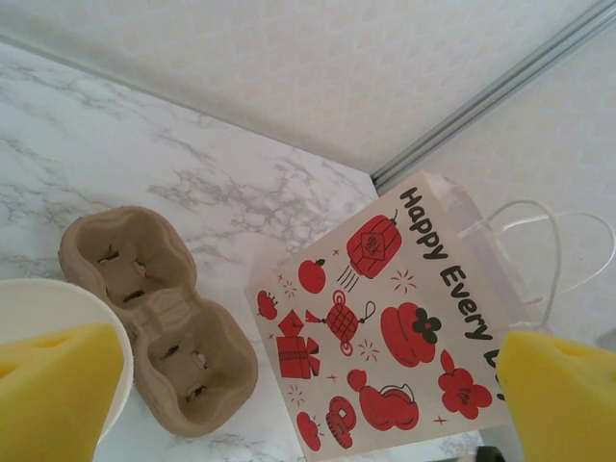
**In relation to the bag at (383, 322), is the brown pulp cup carrier right or left in the image?
(A) right (B) left**
B

**Would 400 millimeters of travel straight ahead put the fingertips short of the brown pulp cup carrier?
(A) Yes (B) No**
B

